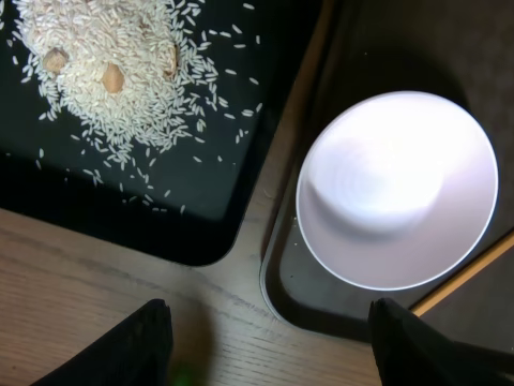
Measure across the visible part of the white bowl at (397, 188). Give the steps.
Real size ≈ 12.0 cm
Edge pixels: (322, 265), (470, 116)
Apparent size = sqrt((470 - 322)^2 + (265 - 116)^2) = 210 px
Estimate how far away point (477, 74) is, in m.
0.231
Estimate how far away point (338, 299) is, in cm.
27.2
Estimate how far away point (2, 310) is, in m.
0.264
